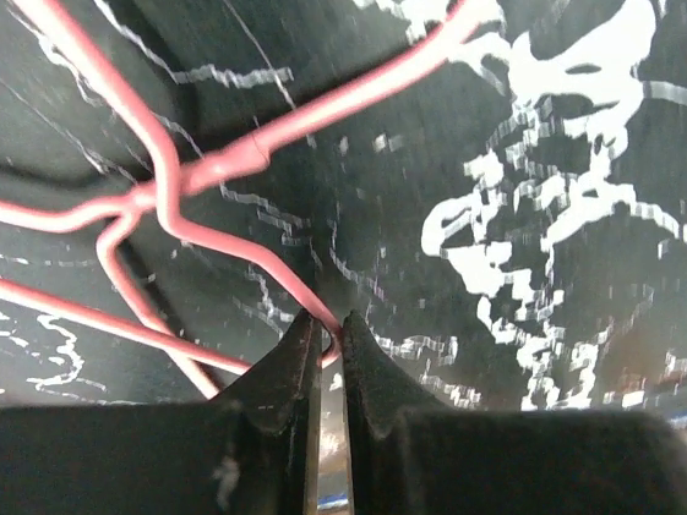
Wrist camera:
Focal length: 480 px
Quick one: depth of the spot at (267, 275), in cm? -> 13.5cm from the camera.
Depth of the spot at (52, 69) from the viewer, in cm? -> Maybe 8.0cm.
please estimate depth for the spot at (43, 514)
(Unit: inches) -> I'd estimate 1.1in.
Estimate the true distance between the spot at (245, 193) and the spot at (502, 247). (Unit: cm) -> approx 7.7cm
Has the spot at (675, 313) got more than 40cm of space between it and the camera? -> No.
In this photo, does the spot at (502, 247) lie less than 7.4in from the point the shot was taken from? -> Yes.
